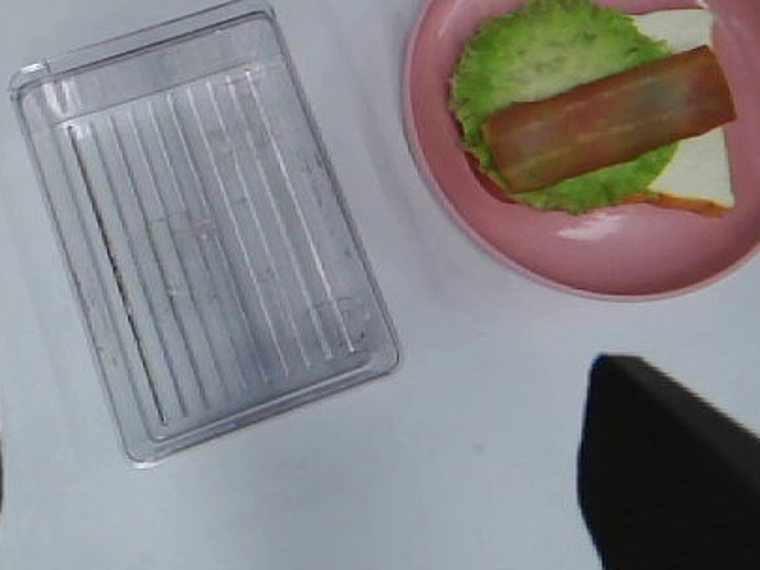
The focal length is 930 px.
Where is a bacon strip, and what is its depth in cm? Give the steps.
Location: (602, 123)
Edge pixels: (493, 156), (726, 83)
Span in the image = √((726 − 493)² + (156 − 83)²) = 244 px
Physical span ≈ 12.4 cm
Distance = focal length × physical span ÷ span in the image = 930 × 12.4 ÷ 244 = 47.3 cm
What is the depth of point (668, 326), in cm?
48.0
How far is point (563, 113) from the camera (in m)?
0.466
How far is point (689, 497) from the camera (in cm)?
9.4
